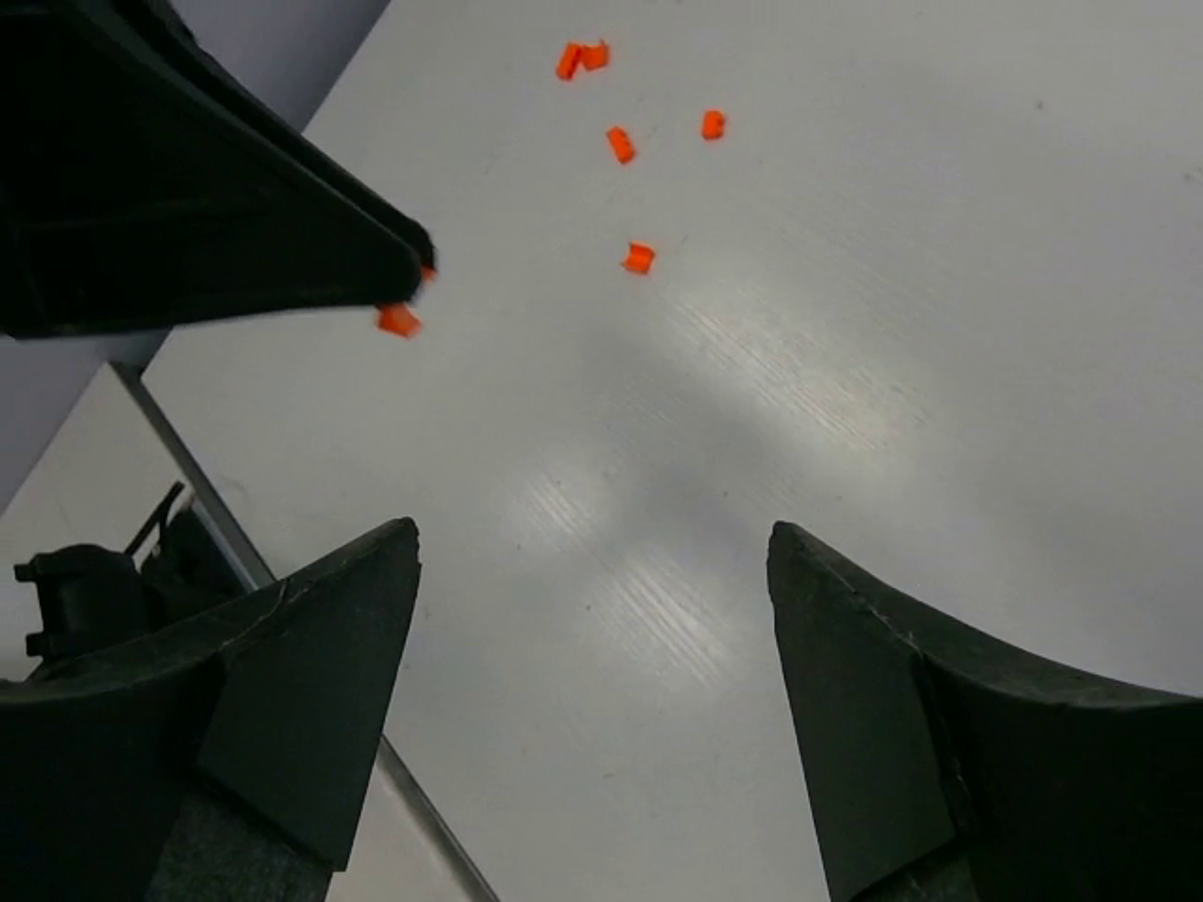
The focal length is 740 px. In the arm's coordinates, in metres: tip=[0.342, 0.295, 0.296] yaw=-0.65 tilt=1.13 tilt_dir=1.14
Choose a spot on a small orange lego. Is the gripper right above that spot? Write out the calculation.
Small orange lego: pixel (621, 139)
Where the gripper would land: (826, 577)
Gap right in the image ~ -0.117 m
Gap up in the image ~ 0.292 m
Image right, in the arm's axes = (cos(yaw), sin(yaw)) = (cos(-0.65), sin(-0.65)) = (0.796, -0.605)
Image up, in the arm's axes = (-sin(yaw), cos(yaw)) = (0.605, 0.796)
Move = gap right * image right + gap up * image up = -0.117 * (0.796, -0.605) + 0.292 * (0.605, 0.796) = (0.084, 0.303) m
Goal = tip + move = (0.342, 0.295) + (0.084, 0.303) = (0.426, 0.598) m
Length of the move = sqrt(0.084**2 + 0.303**2) = 0.314 m
Lined up (within 0.02 m)? 0.314 >= 0.02, so no
